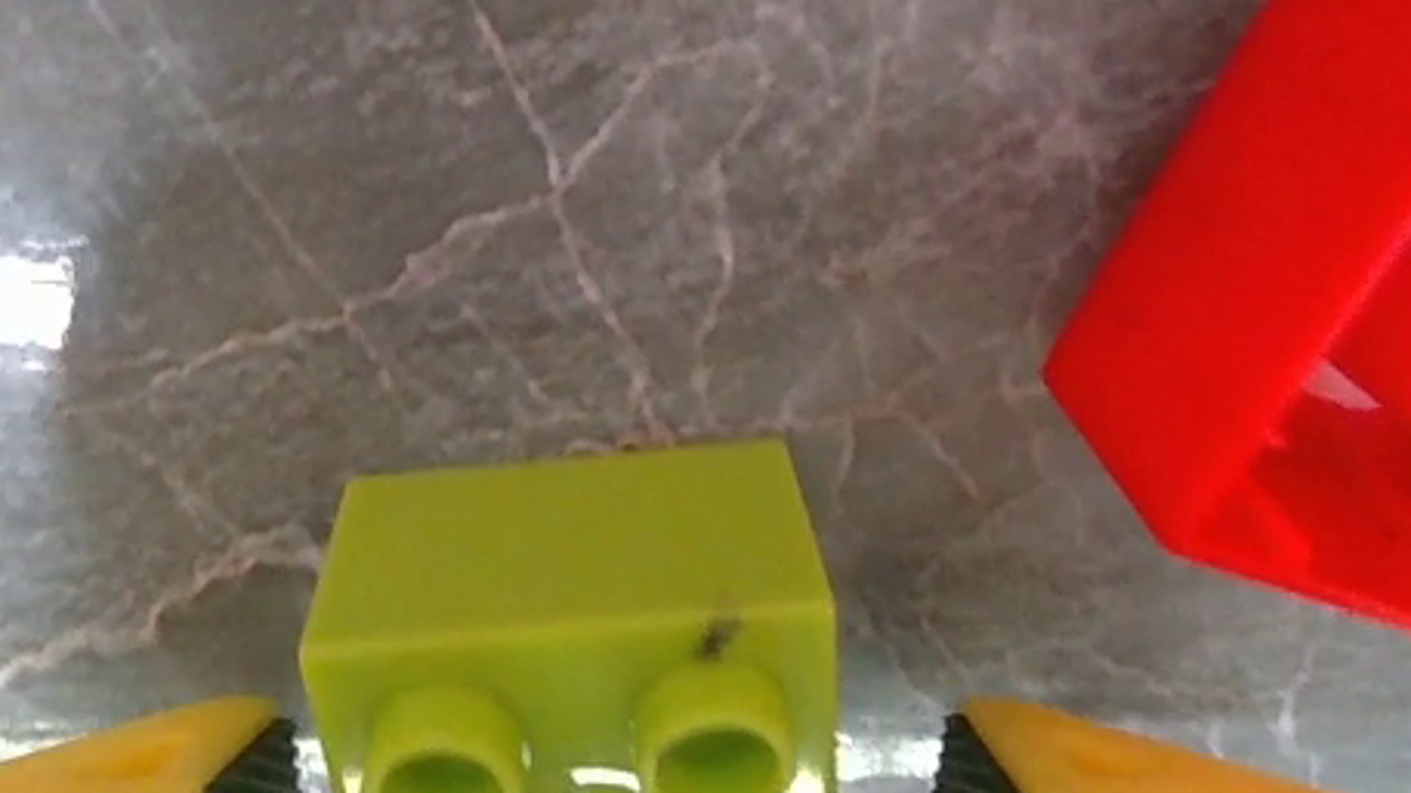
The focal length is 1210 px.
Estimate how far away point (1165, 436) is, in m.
0.07
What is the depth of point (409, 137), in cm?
7.6
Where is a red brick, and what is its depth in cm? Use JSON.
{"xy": [1341, 310], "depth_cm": 5.8}
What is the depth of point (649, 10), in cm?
7.3
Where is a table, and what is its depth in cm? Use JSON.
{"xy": [384, 32], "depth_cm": 7.3}
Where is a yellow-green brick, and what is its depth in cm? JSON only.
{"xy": [575, 788], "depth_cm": 7.4}
